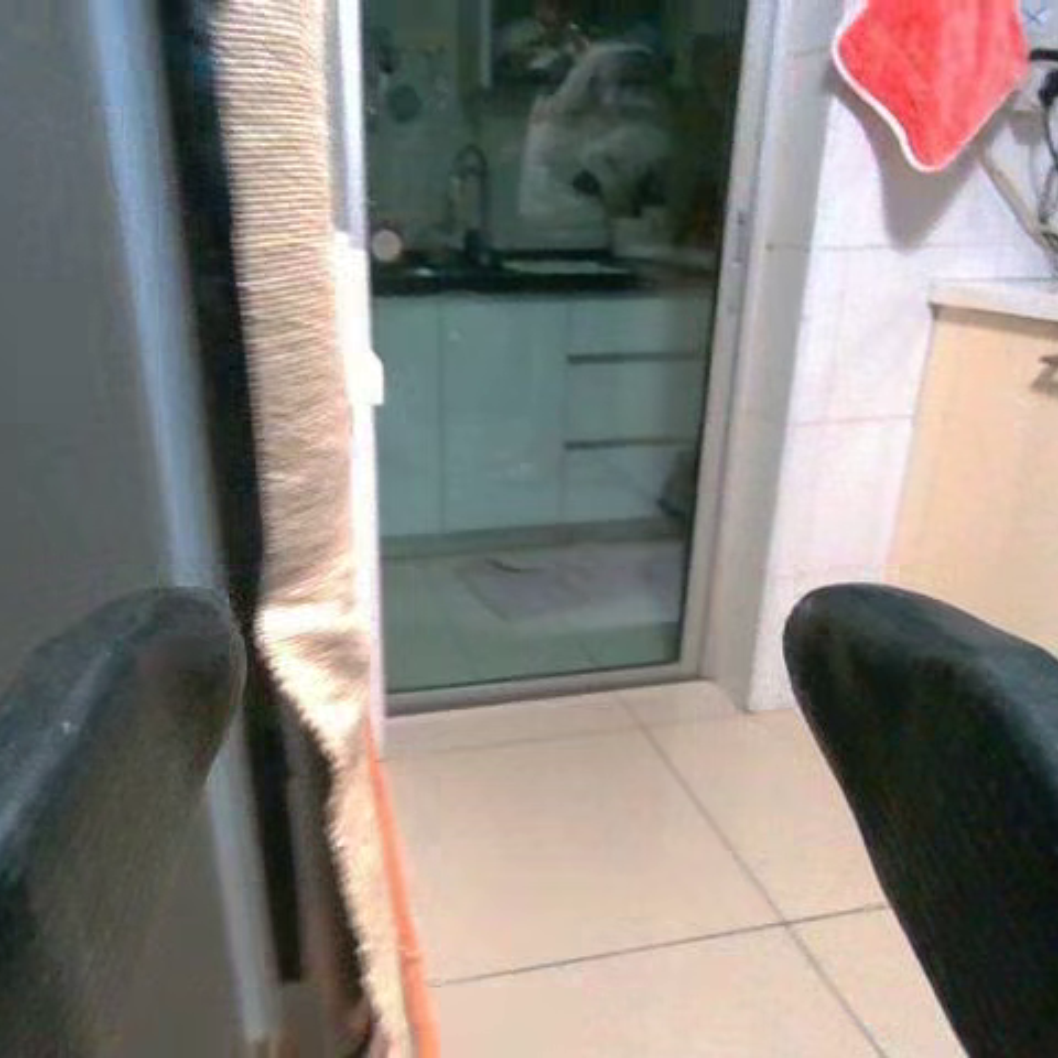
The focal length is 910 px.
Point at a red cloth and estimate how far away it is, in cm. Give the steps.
Pixel: (926, 69)
Opposite edges: (847, 87), (1023, 87)
Span in the image = 1023 - 847 = 176 px
True span ~ 23.0 cm
Depth = focal length * true span / span in the image = 910 * 23.0 / 176 = 118.9 cm
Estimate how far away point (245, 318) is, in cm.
20.6
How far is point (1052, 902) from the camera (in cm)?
6.0
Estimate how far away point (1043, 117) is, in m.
1.23
